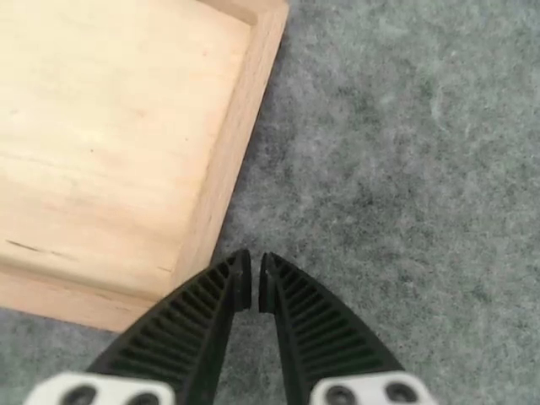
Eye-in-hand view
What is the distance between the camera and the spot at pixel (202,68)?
13.6 centimetres

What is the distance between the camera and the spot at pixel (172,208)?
13.1 centimetres

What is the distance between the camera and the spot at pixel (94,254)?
12.3 centimetres

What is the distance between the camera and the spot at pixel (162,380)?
7.7 centimetres

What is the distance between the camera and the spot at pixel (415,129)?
16.0 centimetres

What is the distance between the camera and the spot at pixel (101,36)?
12.8 centimetres

